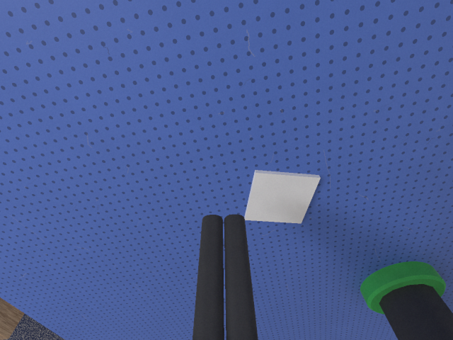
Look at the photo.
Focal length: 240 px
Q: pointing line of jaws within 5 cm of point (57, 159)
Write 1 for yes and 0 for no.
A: 0
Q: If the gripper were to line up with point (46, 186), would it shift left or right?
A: Point (46, 186) is positioned to the gripper's left.
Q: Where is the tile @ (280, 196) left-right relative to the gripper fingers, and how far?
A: For the fingers to line up with the tile @ (280, 196), the hand should shift 5.1 cm right.
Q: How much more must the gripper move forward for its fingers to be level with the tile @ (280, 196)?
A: Along where the gripper points, the separation between its tips and the tile @ (280, 196) is 5.3 cm.
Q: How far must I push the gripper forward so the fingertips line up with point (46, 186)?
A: The approach-axis offset between the TCP and point (46, 186) is 5.6 cm.
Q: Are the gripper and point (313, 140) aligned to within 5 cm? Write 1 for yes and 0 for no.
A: 0
